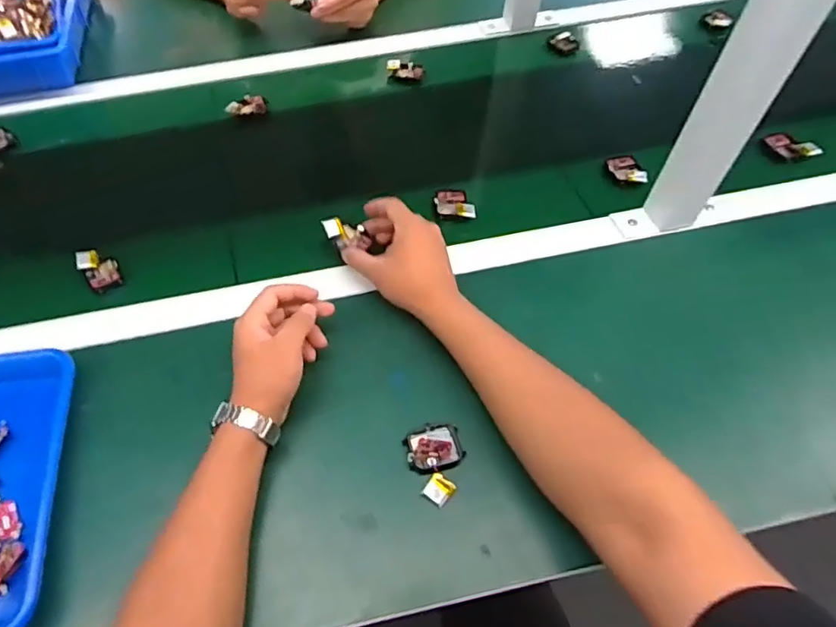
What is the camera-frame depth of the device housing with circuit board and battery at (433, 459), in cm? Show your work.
Edge pixels: (439, 424), (439, 506)
Physical size across the view ≈ 7.0 cm
Size in pixels = 506 − 424 = 82 px
Focal length ≈ 560 px
Distance = focal length × physical size / size in pixels = 560 × 7.0 / 82 = 47.8 cm
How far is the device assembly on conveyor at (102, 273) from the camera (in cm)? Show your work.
Edge pixels: (84, 249), (102, 293)
Physical size across the view ≈ 5.2 cm
Size in pixels = √((102 − 84)² + (293 − 249)²) = 48 px
Distance = focal length × physical size / size in pixels = 560 × 5.2 / 48 = 60.7 cm
